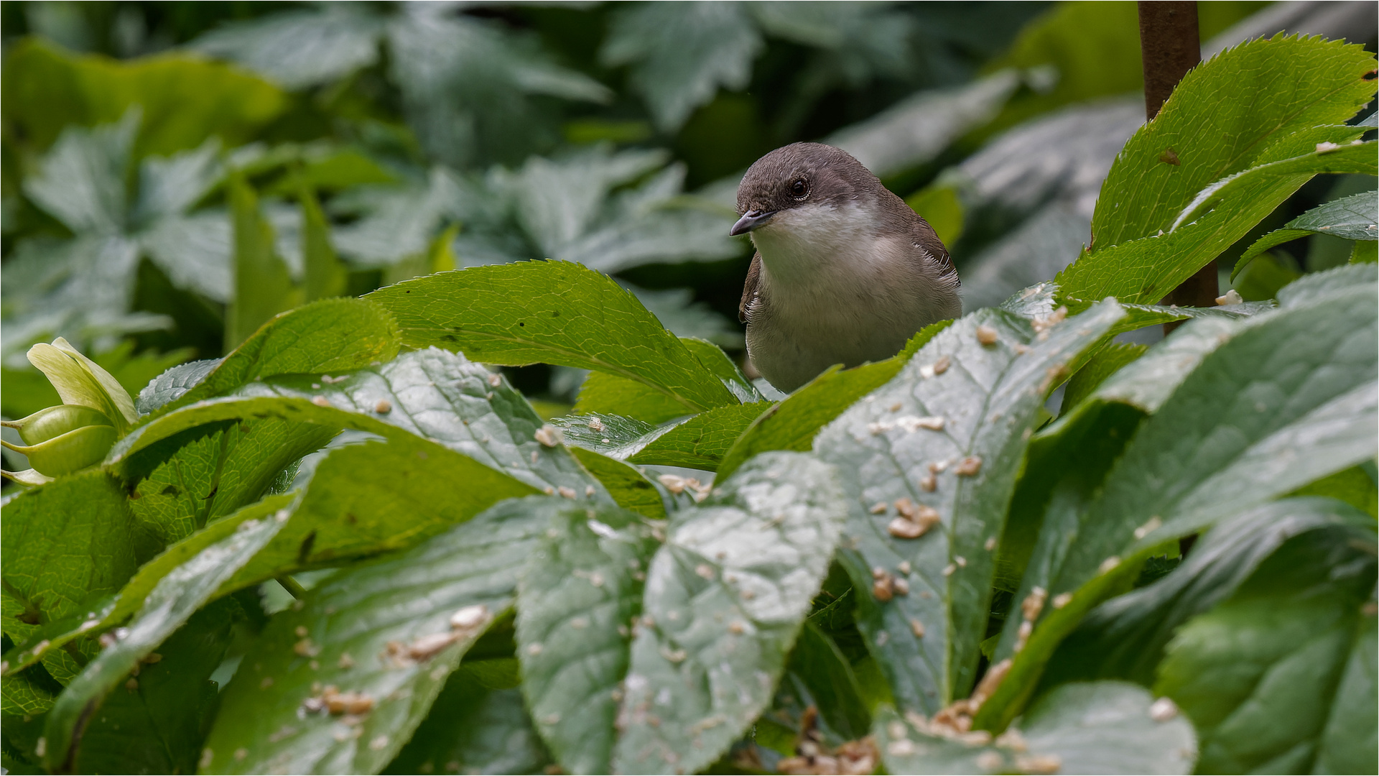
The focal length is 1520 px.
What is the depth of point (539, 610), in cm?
29.9
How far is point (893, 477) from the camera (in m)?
0.328
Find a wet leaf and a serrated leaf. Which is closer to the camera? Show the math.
Wet leaf: pixel (724, 611), depth ≈ 30.1 cm
Serrated leaf: pixel (393, 414), depth ≈ 33.6 cm
Comparison: 30.1 < 33.6
Closer to the camera: wet leaf
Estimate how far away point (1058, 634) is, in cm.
30.5
